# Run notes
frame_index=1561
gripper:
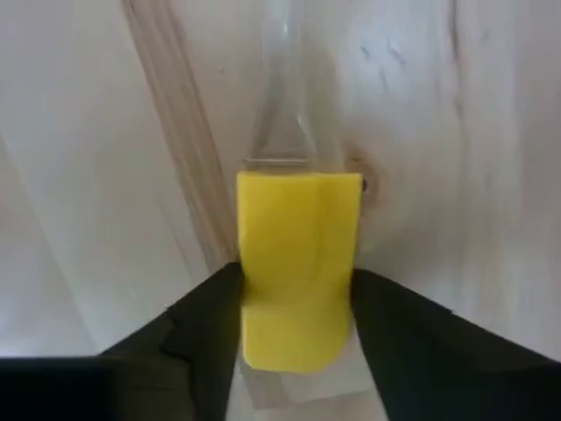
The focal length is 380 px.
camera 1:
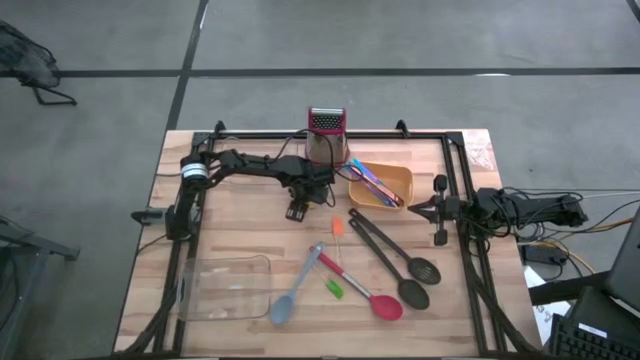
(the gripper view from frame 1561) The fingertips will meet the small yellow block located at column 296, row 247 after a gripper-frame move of 2 mm to the left, 16 mm up and 11 mm back.
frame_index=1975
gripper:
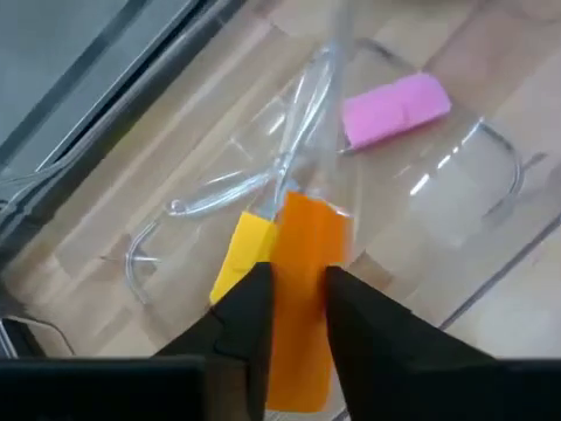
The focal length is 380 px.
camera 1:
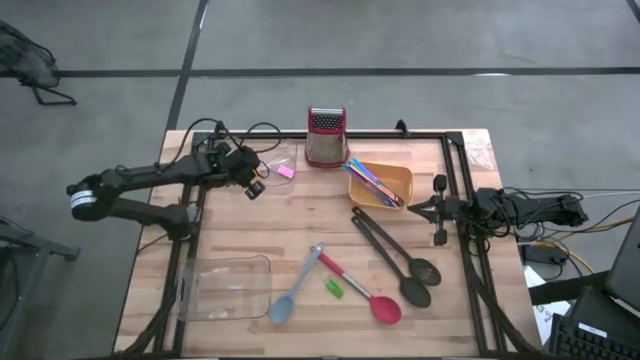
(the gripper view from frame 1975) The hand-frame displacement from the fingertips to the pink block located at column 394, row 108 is 73 mm to the right, 38 mm up and 154 mm forward.
